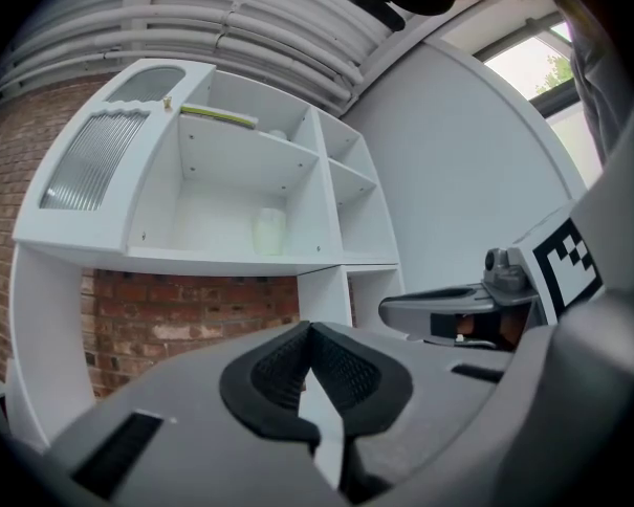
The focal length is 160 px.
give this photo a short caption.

robot gripper facing an open white cabinet

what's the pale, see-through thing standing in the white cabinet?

looks like a cup or glass

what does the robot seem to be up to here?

maybe handling items in a cabinet

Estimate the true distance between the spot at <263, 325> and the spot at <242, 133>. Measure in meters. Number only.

0.584

